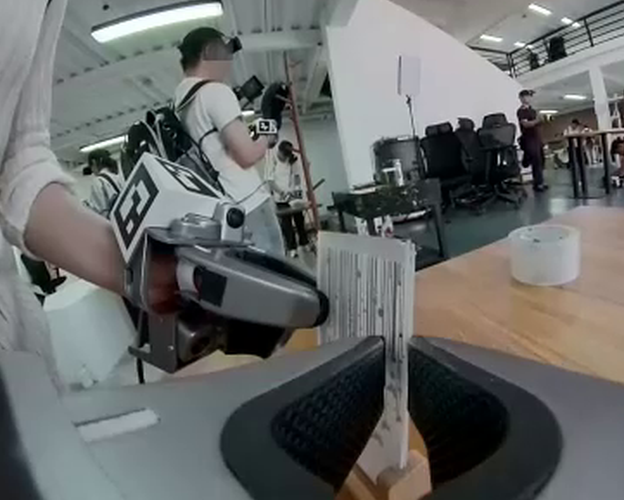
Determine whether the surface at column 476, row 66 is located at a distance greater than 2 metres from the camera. Yes.
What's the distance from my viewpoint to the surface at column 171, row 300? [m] 0.195
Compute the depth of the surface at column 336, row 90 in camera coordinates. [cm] 253.0
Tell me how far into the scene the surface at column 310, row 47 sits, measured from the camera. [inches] 106.4
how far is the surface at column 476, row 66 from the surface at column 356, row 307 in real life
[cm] 447.0
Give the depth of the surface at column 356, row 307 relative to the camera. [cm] 13.0
